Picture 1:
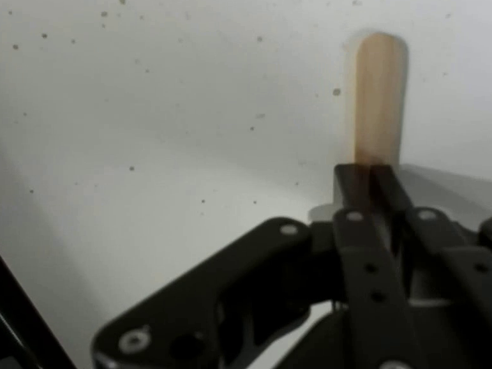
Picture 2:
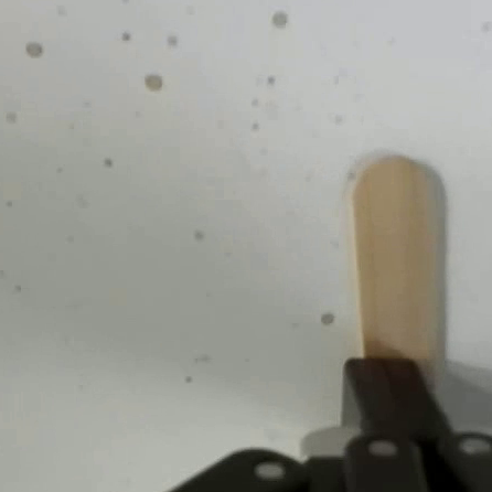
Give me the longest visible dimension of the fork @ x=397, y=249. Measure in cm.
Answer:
That's around 4.1 cm.
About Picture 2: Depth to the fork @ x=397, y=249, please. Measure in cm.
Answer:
Approximately 15.7 cm.
